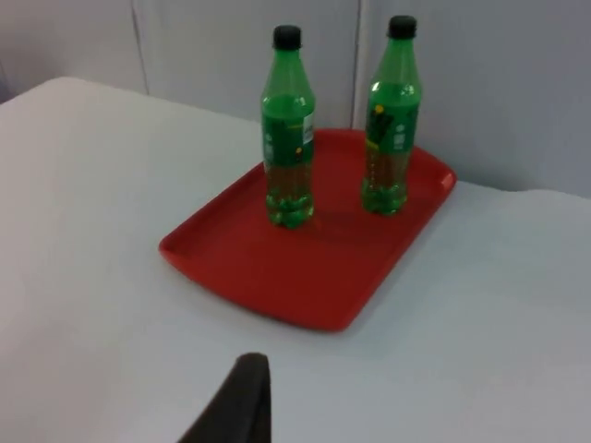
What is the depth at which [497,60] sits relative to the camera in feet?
2.30

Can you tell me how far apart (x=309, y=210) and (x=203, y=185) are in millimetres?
176

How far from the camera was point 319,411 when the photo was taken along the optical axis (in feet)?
1.67

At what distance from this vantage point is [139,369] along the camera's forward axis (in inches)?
21.71

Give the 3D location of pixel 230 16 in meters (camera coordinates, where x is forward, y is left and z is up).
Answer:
(0.840, 0.095, 0.329)

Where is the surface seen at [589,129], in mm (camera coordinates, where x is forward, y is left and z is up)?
(698, -362, 133)

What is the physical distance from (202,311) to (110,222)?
0.21 m

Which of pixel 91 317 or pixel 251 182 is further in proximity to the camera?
pixel 251 182

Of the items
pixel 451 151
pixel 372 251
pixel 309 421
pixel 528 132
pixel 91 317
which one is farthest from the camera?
pixel 451 151

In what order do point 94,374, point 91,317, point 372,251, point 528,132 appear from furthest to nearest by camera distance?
1. point 528,132
2. point 372,251
3. point 91,317
4. point 94,374

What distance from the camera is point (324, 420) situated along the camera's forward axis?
501 millimetres

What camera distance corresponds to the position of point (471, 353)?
1.825 ft

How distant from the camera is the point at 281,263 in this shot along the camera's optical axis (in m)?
0.66

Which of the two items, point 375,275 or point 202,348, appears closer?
point 202,348

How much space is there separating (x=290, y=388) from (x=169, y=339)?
14.0cm

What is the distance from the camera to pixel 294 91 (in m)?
0.61

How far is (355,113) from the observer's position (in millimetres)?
842

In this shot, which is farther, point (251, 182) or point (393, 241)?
point (251, 182)

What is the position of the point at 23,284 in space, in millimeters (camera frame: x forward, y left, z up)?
(651, 310, -54)

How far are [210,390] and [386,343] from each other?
7.08 inches

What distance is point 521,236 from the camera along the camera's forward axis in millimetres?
695

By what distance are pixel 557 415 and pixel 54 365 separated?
47.2cm

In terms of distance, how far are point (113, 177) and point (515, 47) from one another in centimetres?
56.5
